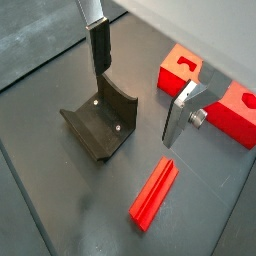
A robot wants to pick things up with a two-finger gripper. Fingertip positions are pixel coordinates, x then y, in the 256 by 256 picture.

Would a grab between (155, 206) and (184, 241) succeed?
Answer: No

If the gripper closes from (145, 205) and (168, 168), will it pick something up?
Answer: No

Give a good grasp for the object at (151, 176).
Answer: [[141, 179], [167, 208]]

